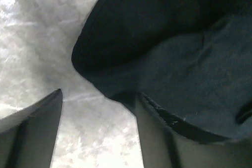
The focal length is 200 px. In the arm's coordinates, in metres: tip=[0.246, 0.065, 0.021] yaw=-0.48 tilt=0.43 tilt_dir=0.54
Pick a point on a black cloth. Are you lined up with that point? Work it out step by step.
Black cloth: pixel (171, 26)
Where the gripper would land: (96, 90)
Gap right in the image ≈ 0.053 m
Gap up in the image ≈ 0.050 m
Image right, in the arm's axes = (cos(yaw), sin(yaw)) = (cos(-0.48), sin(-0.48)) = (0.887, -0.462)
Image up, in the arm's axes = (-sin(yaw), cos(yaw)) = (0.462, 0.887)
Move = gap right × image right + gap up × image up = 0.053 × (0.887, -0.462) + 0.050 × (0.462, 0.887) = (0.070, 0.020) m
Target = tip + move = (0.246, 0.065) + (0.070, 0.020) = (0.316, 0.085) m
Length of the move = √(0.070² + 0.020²) = 0.073 m
Lined up (within 0.02 m)? 0.073 ≥ 0.02, so no
